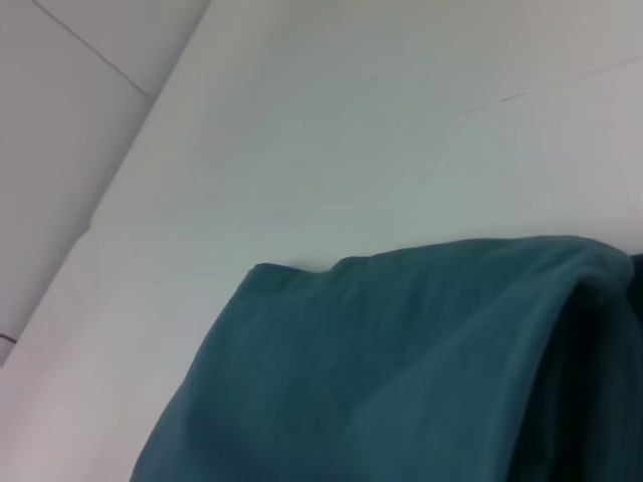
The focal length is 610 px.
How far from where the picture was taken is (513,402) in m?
0.25

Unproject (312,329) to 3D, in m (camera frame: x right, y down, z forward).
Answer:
(-0.009, 0.052, 0.368)

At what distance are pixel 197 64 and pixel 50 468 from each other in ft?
1.82

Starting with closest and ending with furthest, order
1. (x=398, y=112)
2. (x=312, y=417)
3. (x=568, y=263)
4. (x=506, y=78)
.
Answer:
(x=568, y=263), (x=312, y=417), (x=506, y=78), (x=398, y=112)

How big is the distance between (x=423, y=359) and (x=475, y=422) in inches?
1.79

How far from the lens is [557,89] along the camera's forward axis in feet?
1.13

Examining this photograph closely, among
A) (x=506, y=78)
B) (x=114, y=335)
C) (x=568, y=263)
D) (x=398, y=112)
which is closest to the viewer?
(x=568, y=263)

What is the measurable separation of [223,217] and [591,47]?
12.56 inches

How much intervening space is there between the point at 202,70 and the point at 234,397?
55.6cm

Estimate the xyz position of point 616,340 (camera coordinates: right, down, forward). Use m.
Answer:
(0.113, 0.038, 0.240)

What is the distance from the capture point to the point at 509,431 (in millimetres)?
247

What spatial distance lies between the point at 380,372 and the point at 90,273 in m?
0.47

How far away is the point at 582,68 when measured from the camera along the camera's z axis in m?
0.34

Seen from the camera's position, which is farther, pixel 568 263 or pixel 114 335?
pixel 114 335

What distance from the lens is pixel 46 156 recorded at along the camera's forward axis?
783 mm

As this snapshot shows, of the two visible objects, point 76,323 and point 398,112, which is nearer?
point 398,112

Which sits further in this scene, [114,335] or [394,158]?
[114,335]

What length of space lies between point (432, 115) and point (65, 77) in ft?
1.93

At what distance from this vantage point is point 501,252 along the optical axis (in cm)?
30.5

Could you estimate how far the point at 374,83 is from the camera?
488 millimetres

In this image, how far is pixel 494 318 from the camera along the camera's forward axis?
0.931 feet

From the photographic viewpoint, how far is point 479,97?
38.7cm

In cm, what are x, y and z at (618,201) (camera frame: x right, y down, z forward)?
(13.2, -1.9, 27.8)
